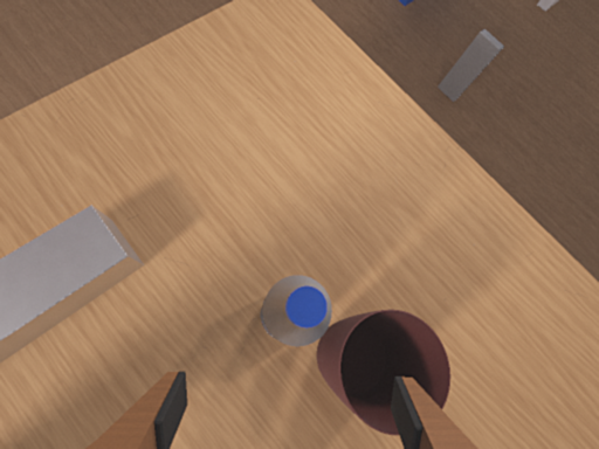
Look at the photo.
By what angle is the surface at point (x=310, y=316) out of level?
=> 0 degrees
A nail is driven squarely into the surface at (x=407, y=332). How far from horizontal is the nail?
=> 2 degrees
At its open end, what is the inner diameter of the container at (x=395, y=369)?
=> 9.5 centimeters
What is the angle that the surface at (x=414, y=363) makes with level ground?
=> 88 degrees
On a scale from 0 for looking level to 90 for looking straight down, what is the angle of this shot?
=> 71 degrees
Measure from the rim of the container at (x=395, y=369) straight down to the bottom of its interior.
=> 12.8 centimeters
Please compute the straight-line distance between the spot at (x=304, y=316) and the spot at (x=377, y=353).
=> 20.6 centimeters
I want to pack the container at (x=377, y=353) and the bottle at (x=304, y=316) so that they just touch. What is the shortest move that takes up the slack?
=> 1.5 centimeters
